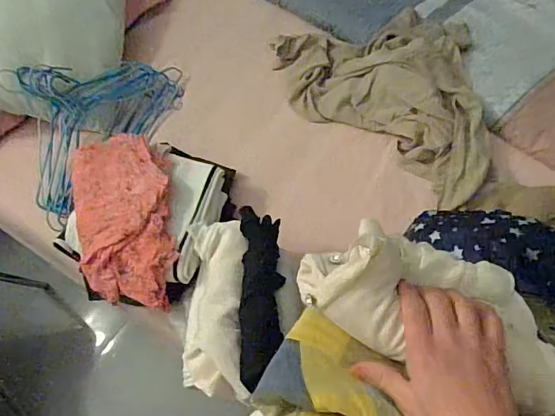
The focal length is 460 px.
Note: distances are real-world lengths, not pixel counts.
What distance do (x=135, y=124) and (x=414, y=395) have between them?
0.846 meters

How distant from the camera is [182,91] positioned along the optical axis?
1.064 m

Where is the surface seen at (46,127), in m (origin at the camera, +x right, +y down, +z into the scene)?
(-0.473, -0.164, 0.939)

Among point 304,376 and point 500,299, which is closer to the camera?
point 304,376

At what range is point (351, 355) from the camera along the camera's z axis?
40.4 centimetres

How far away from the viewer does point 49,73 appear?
91.2 centimetres

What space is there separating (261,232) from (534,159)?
1.904ft

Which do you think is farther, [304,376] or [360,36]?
[360,36]

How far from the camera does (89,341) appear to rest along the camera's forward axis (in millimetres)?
1418

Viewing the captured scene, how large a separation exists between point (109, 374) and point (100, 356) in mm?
65

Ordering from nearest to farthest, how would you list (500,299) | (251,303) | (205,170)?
(500,299)
(251,303)
(205,170)

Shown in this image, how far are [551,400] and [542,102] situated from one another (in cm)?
74.8

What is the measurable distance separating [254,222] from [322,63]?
46.4 centimetres

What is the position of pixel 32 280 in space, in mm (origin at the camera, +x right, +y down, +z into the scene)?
(-673, 198, 1251)

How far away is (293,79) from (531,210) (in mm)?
580

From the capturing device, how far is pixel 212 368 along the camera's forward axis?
692 millimetres

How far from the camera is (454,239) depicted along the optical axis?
70.6cm

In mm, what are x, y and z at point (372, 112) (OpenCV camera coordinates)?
(203, -202, 977)

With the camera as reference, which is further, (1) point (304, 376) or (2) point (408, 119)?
(2) point (408, 119)

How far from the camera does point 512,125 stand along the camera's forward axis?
3.178 feet

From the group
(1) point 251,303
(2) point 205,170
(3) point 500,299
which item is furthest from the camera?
(2) point 205,170

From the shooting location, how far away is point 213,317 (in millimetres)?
728

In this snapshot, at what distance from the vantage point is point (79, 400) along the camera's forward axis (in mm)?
1391
